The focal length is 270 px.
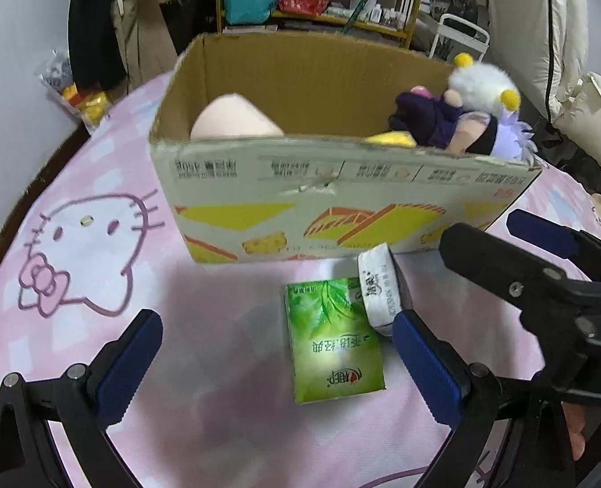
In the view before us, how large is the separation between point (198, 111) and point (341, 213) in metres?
0.128

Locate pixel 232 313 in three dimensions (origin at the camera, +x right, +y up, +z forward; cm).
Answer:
(-4.3, -4.5, 17.0)

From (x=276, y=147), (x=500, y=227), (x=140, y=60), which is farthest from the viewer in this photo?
(x=140, y=60)

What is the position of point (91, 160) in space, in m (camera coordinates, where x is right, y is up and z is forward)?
(-0.243, 0.097, 0.243)

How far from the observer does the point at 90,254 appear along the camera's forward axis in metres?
0.179

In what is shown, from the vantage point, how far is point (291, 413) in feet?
0.475

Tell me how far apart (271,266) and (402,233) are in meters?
0.093

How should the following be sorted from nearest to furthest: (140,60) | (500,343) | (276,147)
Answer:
(276,147) < (500,343) < (140,60)

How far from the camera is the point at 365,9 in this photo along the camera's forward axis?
69.2cm

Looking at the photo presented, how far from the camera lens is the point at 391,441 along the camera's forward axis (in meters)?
0.139

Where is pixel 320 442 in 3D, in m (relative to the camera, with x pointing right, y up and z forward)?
(0.015, -0.122, 0.136)

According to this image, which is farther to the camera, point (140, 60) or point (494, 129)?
point (140, 60)

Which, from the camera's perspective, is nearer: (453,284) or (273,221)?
(273,221)

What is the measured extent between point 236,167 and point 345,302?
0.099 meters

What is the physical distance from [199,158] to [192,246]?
0.247 feet

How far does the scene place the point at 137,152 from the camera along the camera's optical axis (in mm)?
246

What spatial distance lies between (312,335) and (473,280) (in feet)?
0.300

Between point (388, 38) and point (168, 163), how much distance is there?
41.78 inches

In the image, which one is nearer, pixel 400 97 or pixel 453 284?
pixel 400 97

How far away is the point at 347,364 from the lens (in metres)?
0.142

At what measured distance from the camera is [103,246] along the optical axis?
0.183 metres

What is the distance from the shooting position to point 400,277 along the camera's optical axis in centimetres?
14.3

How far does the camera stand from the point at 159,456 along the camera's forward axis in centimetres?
11.4
